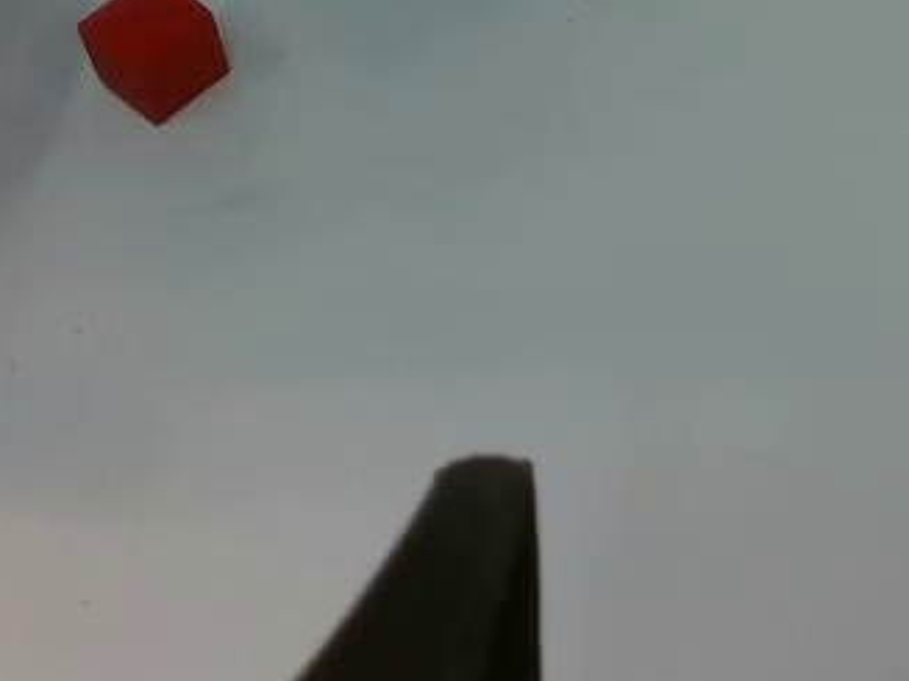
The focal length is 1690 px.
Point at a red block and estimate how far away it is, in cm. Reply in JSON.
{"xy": [151, 40], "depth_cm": 49.9}
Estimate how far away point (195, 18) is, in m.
0.505
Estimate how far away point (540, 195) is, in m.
0.488
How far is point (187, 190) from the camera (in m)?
0.497
